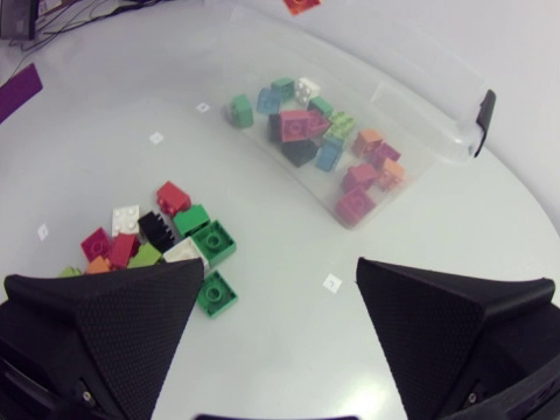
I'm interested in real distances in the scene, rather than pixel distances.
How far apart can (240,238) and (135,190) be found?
0.137m

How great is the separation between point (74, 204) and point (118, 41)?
46.6cm

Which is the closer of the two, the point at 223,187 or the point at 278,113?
the point at 278,113

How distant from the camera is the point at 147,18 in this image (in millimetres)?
534

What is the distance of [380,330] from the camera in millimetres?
83

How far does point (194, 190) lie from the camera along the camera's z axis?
0.947 feet

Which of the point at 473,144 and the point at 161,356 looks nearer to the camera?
the point at 161,356

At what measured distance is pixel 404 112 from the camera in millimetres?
135

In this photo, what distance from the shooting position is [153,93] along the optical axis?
363 millimetres

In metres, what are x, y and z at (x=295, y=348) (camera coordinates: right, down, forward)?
(0.014, 0.128, 0.222)

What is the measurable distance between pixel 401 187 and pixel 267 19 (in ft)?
0.559

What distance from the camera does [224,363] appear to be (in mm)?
206

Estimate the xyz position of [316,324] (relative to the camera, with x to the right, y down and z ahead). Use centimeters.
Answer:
(3.5, 11.0, 23.6)

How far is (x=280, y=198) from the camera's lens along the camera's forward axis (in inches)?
11.82

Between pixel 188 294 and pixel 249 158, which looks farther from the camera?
pixel 249 158

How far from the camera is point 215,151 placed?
32.0 centimetres

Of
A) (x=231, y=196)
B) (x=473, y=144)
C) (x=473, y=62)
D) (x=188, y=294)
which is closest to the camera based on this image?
(x=188, y=294)

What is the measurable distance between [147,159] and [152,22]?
511 mm

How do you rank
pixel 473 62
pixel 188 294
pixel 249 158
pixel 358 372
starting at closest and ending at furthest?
pixel 188 294, pixel 358 372, pixel 249 158, pixel 473 62

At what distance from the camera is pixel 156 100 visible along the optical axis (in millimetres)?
356

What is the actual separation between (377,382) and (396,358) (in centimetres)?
19.4

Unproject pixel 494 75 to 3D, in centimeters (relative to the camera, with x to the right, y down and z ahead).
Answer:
(42.0, -25.8, 34.1)

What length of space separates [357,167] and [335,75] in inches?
3.42
